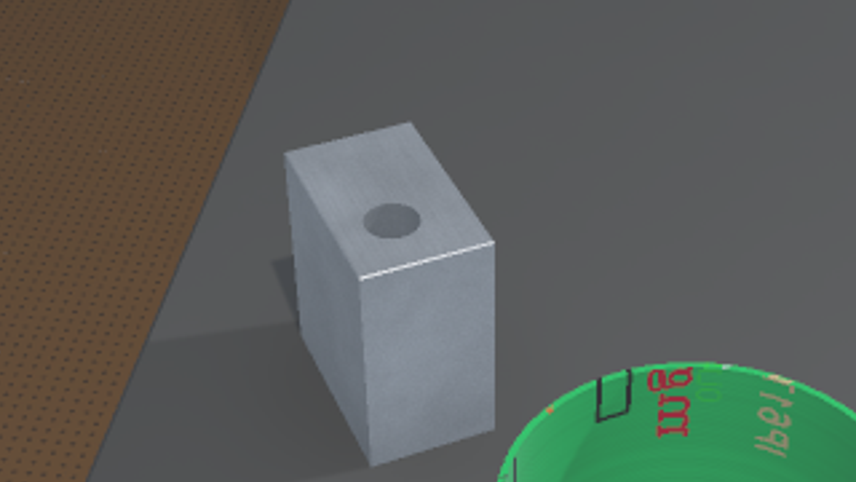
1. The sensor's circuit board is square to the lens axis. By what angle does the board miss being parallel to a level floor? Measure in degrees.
~52°
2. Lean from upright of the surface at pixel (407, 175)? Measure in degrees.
~90°
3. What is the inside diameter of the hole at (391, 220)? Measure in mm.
~16 mm
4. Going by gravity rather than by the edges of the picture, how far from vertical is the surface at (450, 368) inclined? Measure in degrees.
~0°
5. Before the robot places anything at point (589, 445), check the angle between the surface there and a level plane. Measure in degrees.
~86°
